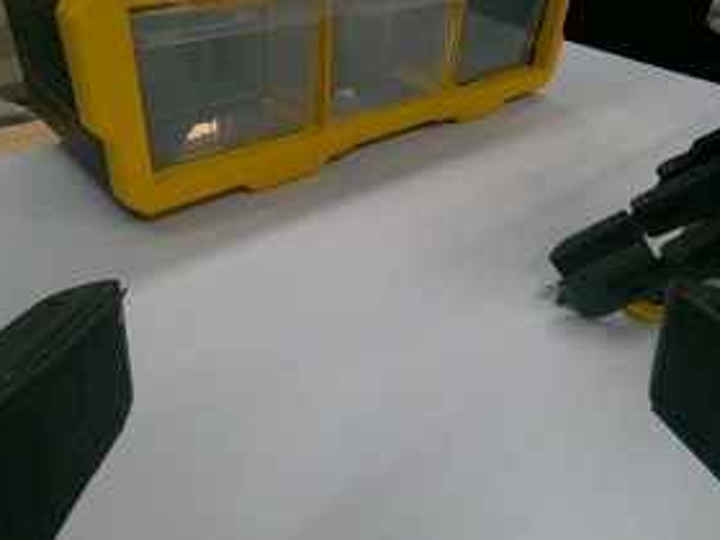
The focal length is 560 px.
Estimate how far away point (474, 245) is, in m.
0.30
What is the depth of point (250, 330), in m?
0.24
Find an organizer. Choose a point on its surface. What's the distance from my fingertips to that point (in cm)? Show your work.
Where the fingertips would meet: pixel (378, 304), depth ~ 11.4 cm
Organizer: pixel (217, 68), depth ~ 29.1 cm
Forward = object depth - fingertip depth = 29.1 - 11.4 = 17.7 cm
Right of the fingertips ~ -6.9 cm
Down from the fingertips ~ -11.2 cm
Straight-line distance = sqrt(forward**2 + right**2 + down**2) = sqrt(17.7**2 + (-6.9)**2 + (-11.2)**2) = 22.1 cm
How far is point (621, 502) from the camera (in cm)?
18.3
